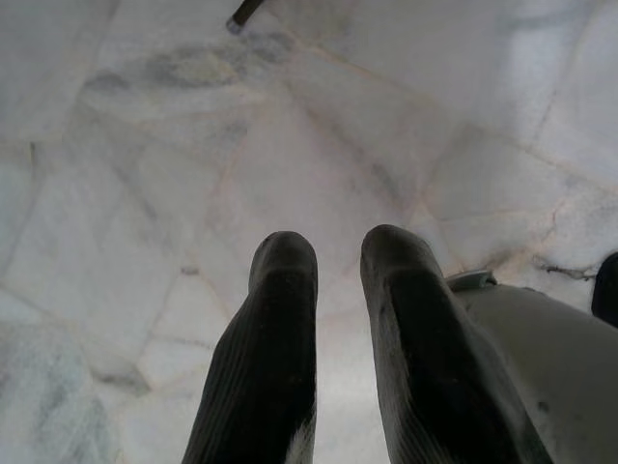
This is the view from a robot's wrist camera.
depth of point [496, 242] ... 621 mm
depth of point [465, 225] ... 628 mm
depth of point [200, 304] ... 708 mm
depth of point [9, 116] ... 829 mm
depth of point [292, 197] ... 674 mm
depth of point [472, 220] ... 626 mm
